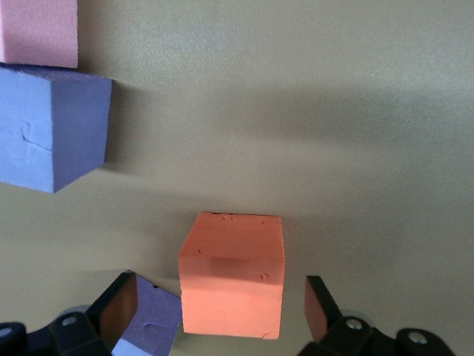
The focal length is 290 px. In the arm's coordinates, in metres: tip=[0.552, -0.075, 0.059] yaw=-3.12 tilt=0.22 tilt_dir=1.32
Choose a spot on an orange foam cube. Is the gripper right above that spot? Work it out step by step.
Orange foam cube: at (233, 285)
Going straight down, the gripper lands at: (222, 282)
Gap right in the picture ≈ 0.006 m
Gap up in the picture ≈ -0.002 m
Picture right, in the arm's axes = (cos(yaw), sin(yaw)) = (cos(-3.12), sin(-3.12)) = (-1.000, -0.022)
Picture up, in the arm's axes = (-sin(yaw), cos(yaw)) = (0.022, -1.000)
Move = gap right × picture right + gap up × picture up = 0.006 × (-1.000, -0.022) + (-0.002) × (0.022, -1.000) = (-0.006, 0.002) m
Target = tip + move = (0.552, -0.075) + (-0.006, 0.002) = (0.546, -0.073) m
Length of the move = √((-0.006)² + 0.002²) = 0.006 m
Lined up (within 0.02 m)? 0.006 < 0.02, so yes
